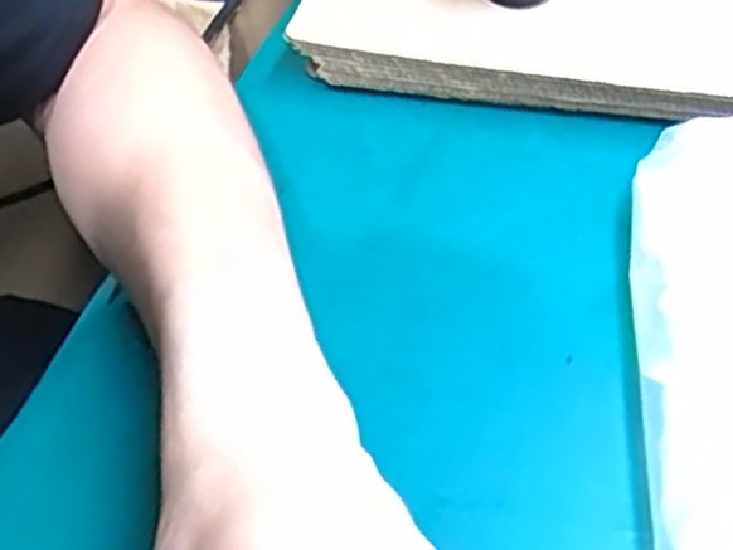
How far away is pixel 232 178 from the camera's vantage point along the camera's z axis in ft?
1.067

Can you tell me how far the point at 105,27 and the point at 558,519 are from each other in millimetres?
244

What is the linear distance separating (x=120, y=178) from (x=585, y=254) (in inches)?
6.80

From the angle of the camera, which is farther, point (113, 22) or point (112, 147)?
point (113, 22)

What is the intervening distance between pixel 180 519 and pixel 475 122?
0.254 m

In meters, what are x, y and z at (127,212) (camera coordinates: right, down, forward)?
(-0.076, -0.021, 0.311)

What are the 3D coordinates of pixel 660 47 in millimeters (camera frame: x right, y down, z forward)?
(158, -123, 507)

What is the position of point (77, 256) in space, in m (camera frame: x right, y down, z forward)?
(-0.174, -0.012, 0.586)

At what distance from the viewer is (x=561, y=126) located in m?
0.415

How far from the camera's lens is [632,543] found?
11.67 inches

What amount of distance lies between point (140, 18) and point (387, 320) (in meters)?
0.152

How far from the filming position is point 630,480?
308 millimetres

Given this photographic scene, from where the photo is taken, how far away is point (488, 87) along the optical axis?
1.344 feet

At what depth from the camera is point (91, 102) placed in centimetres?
34.3

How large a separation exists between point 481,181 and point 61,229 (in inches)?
11.59

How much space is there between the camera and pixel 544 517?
1.016 feet

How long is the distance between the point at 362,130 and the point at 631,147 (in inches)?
4.56

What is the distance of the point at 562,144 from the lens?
410mm

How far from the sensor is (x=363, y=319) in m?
0.365
